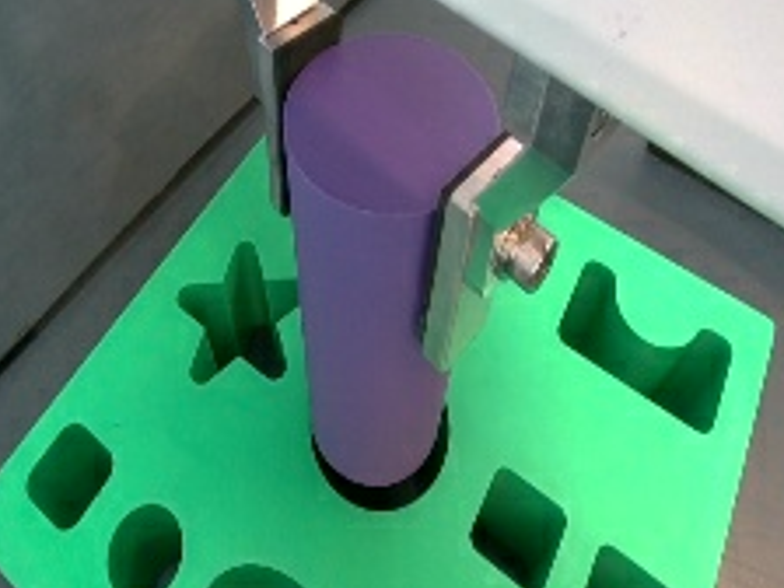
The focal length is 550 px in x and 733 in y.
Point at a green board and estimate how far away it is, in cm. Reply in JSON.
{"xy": [148, 407], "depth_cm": 21.4}
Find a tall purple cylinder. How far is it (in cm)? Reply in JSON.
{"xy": [372, 267], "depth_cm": 13.0}
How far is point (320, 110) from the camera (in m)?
0.136
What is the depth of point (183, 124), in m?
0.324
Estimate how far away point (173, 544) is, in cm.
22.8
